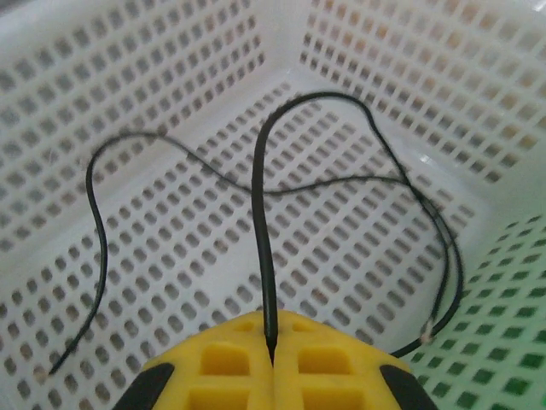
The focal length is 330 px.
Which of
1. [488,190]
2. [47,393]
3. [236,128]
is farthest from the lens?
[236,128]

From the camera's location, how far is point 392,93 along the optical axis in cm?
22.2

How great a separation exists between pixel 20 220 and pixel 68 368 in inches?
3.42

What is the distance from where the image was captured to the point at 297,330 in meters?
0.08

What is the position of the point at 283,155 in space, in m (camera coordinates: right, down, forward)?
(0.005, -0.033, 0.231)

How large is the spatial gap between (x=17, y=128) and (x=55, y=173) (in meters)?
0.03

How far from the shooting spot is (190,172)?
0.23m

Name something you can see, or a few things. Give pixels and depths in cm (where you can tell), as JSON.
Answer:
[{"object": "white perforated plastic basket", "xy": [128, 68], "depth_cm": 19.2}, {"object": "thin black cable", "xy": [259, 213]}]

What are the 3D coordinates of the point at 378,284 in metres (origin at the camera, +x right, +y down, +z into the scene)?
(0.058, 0.046, 0.189)

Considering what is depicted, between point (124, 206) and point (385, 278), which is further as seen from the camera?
point (124, 206)

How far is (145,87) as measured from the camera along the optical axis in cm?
20.4

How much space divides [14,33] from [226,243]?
14.5 centimetres

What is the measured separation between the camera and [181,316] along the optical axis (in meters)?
0.18

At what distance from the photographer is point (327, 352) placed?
0.07 metres

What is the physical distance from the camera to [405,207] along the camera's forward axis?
210mm

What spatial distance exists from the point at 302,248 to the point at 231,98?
126 millimetres

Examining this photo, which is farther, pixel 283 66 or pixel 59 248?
pixel 283 66

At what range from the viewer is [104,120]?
0.20 m
